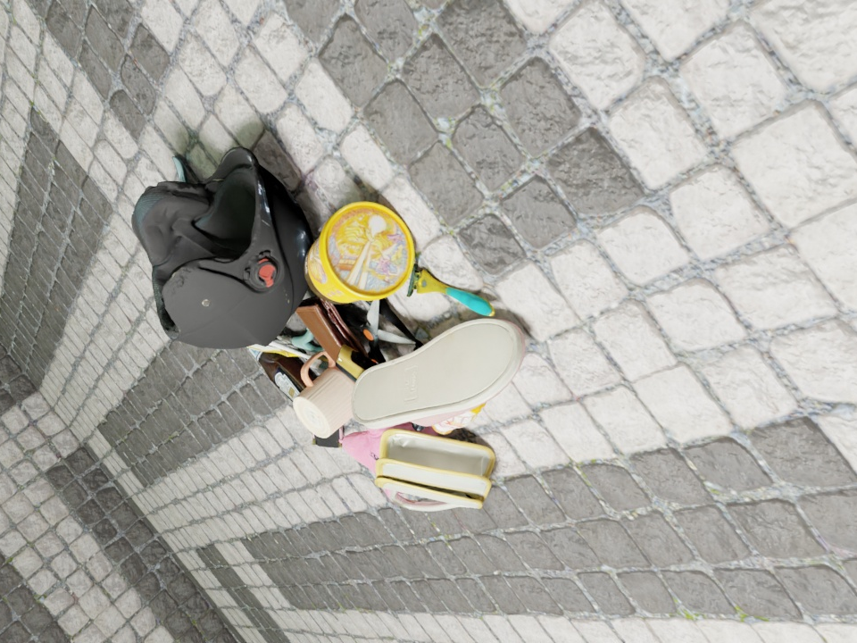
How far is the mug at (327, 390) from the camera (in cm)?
125.6
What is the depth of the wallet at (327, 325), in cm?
118.3
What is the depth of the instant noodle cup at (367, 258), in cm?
101.8
